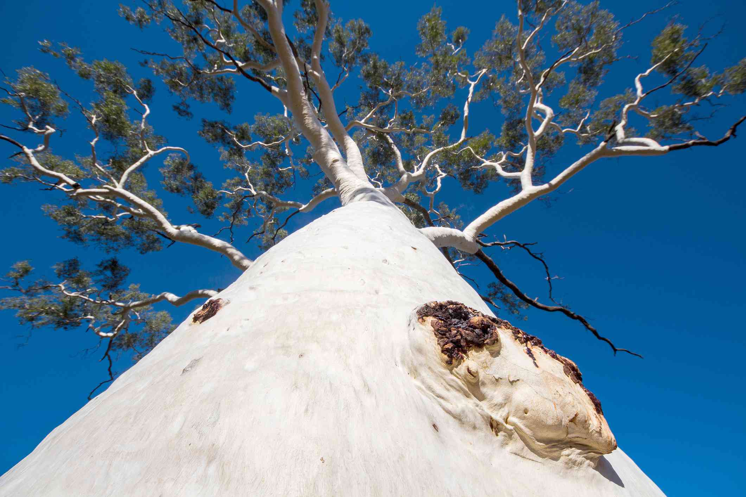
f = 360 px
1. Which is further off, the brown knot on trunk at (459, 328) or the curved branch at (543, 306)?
curved branch
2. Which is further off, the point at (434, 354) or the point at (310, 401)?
point at (434, 354)
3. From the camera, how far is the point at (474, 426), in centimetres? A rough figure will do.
72
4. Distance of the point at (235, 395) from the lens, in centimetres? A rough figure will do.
64
